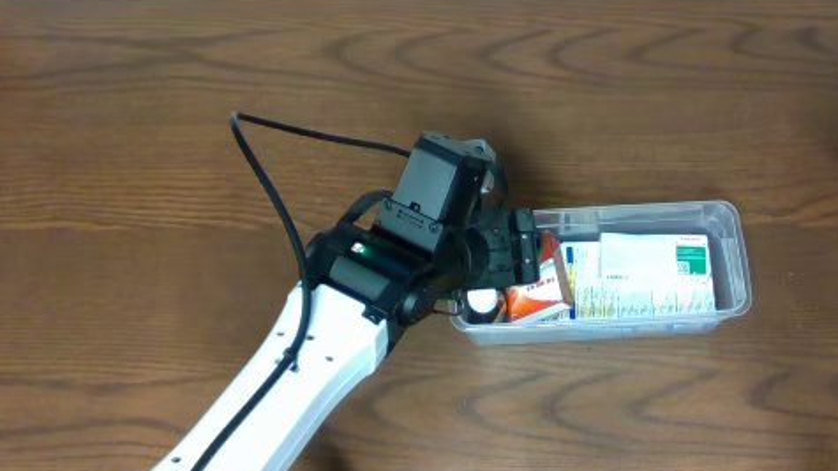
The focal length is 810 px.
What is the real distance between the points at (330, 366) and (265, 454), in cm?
6.4
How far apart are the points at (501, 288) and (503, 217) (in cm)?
6.0
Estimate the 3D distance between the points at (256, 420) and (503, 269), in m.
0.280
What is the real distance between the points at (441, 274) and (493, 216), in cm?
13.2
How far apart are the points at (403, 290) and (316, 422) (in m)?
0.098
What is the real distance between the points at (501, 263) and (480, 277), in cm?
2.3
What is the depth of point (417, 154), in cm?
56.0
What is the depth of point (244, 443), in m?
0.444
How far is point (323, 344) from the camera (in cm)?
48.7
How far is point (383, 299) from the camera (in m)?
0.511
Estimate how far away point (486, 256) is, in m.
0.676
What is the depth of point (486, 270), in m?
0.686
